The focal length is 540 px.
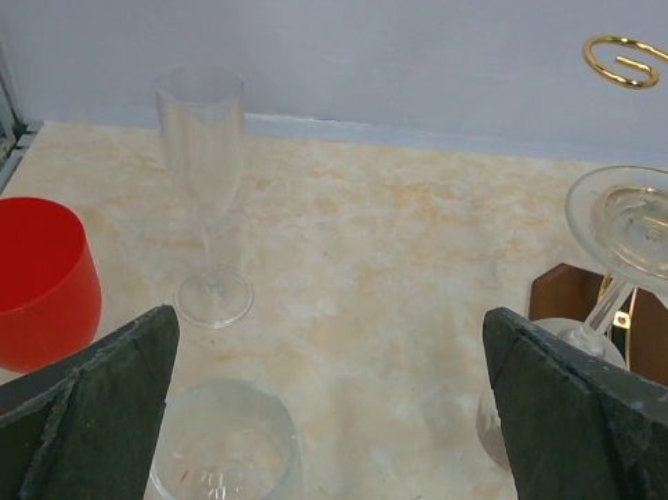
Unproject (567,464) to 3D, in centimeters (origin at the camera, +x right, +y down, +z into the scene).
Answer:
(4.2, 3.9, 9.6)

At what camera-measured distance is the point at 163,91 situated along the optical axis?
1.047 feet

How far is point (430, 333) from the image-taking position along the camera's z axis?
47.6cm

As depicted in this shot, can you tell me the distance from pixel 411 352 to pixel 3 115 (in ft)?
1.765

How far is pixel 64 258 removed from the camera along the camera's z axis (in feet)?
1.036

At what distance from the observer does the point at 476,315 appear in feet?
1.626

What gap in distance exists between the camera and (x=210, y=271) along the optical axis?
0.496 m

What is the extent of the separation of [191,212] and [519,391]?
313 mm

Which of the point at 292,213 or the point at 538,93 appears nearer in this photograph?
the point at 292,213

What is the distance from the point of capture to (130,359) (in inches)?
4.56

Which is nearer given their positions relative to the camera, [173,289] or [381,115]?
[173,289]

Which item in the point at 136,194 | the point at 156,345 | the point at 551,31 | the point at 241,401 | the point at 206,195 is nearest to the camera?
the point at 156,345

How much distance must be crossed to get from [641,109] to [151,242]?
0.604 metres

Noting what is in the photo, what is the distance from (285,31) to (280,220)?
0.710 feet

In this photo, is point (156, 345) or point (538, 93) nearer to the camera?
point (156, 345)

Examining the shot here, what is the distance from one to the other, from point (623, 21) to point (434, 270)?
0.352 metres

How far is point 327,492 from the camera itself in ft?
1.225

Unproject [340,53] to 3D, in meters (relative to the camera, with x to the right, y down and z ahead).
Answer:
(0.008, -0.224, 0.615)

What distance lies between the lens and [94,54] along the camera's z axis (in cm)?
60.5

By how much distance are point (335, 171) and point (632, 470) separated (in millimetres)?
557

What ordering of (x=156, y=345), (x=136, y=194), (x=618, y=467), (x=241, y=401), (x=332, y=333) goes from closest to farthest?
(x=618, y=467), (x=156, y=345), (x=241, y=401), (x=332, y=333), (x=136, y=194)

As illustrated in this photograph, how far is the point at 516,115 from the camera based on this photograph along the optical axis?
67.8 cm

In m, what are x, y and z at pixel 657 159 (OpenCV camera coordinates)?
(0.429, -0.120, 0.714)
